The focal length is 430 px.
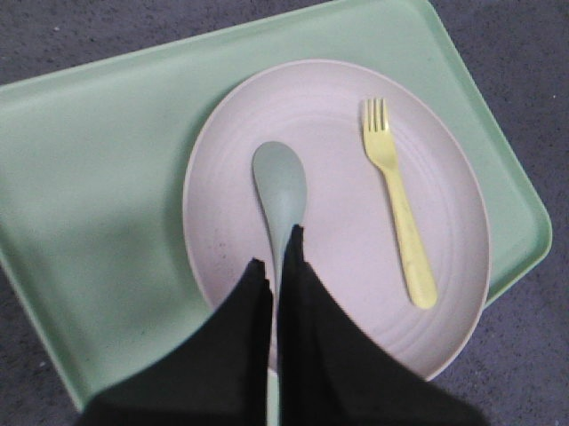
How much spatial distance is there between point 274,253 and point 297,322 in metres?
0.184

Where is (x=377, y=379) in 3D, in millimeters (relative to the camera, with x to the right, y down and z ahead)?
(14, 28, 67)

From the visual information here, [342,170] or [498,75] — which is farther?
[498,75]

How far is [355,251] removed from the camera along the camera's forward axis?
305 mm

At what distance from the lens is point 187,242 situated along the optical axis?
231mm

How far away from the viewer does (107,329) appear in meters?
0.235

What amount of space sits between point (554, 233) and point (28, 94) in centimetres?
42.5

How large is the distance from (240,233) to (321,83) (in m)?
0.122

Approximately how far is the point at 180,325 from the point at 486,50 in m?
0.375

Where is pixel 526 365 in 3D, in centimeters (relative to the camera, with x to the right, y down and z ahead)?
(19.0, 13.6, 34.6)

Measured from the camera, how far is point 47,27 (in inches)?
10.36

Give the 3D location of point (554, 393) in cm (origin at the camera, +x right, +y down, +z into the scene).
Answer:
(21.5, 16.1, 35.0)

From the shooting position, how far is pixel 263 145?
0.950 feet

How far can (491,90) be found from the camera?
0.412m

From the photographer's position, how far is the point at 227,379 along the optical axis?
2.53 inches

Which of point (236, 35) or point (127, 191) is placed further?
point (236, 35)

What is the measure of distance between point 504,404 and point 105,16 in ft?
1.285

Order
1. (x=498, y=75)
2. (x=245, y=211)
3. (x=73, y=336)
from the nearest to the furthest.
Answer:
(x=73, y=336)
(x=245, y=211)
(x=498, y=75)

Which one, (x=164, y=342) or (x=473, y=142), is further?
(x=473, y=142)

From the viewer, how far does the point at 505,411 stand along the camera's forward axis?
1.074ft

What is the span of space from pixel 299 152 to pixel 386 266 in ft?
0.337

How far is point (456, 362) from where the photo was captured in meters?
0.321

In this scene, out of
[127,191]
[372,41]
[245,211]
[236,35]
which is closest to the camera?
[127,191]
